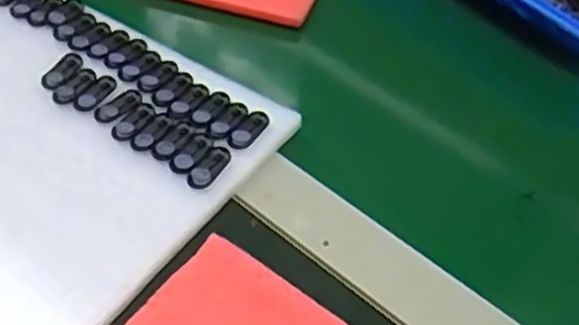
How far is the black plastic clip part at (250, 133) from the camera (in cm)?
41.7
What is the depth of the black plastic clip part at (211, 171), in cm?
40.0
